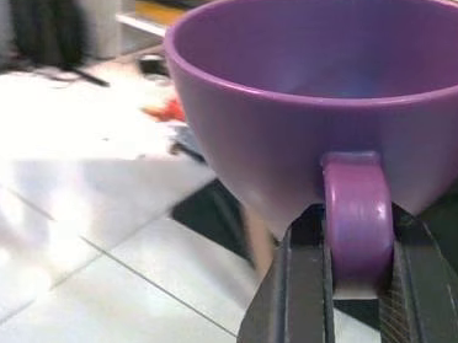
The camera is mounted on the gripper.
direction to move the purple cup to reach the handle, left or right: right
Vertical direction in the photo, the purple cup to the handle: down.
